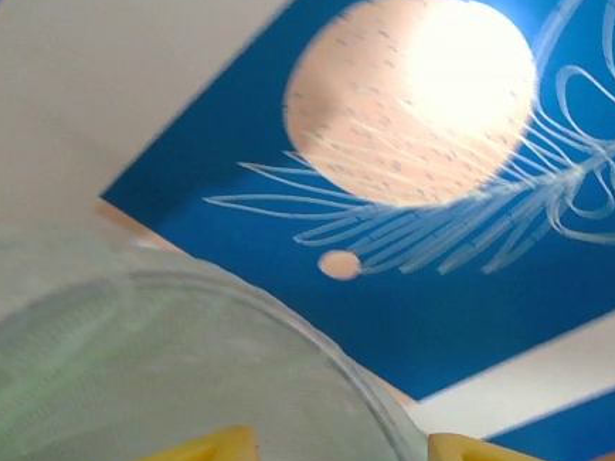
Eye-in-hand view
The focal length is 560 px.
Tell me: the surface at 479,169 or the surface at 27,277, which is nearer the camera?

The surface at 27,277

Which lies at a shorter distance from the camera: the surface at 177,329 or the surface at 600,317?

The surface at 177,329

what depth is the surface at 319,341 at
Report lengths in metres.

Approximately 0.296 m

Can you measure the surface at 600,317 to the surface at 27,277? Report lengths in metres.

Approximately 0.511 m

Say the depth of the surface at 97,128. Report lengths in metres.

Approximately 0.411 m

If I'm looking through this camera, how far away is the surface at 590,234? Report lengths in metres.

Approximately 0.457 m

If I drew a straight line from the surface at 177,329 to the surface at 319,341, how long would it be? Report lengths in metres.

Approximately 0.075 m

